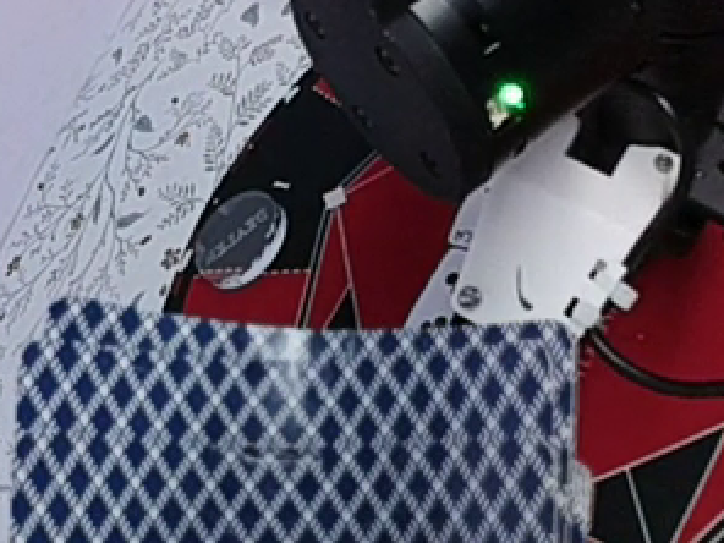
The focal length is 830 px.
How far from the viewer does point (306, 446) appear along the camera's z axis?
72mm

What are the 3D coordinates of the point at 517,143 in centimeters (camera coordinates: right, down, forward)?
(3.1, -2.5, 16.1)

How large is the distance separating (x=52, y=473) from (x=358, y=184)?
38.9 centimetres

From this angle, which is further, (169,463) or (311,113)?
(311,113)

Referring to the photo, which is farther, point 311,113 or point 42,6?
point 42,6

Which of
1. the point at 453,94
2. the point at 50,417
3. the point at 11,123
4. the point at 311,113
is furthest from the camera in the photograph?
the point at 11,123

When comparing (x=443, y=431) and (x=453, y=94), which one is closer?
(x=443, y=431)

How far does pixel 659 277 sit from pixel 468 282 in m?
0.12

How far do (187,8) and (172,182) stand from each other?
20.9 centimetres

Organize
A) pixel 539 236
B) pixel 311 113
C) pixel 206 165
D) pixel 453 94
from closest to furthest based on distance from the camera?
pixel 453 94
pixel 539 236
pixel 311 113
pixel 206 165

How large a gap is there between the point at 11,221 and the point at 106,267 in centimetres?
17.5

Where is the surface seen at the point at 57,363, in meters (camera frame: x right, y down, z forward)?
(-0.027, 0.008, 0.071)

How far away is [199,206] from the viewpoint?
1.723 feet

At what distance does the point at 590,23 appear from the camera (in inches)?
6.07

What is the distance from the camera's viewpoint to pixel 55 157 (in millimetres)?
681

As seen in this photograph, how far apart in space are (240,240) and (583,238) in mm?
267

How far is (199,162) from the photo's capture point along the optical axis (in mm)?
551

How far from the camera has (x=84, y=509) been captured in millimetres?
69

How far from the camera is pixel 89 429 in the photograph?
70mm

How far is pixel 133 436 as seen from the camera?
0.07 metres

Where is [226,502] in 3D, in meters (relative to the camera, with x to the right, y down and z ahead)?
(-0.012, 0.020, 0.070)

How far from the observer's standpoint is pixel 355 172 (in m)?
0.46
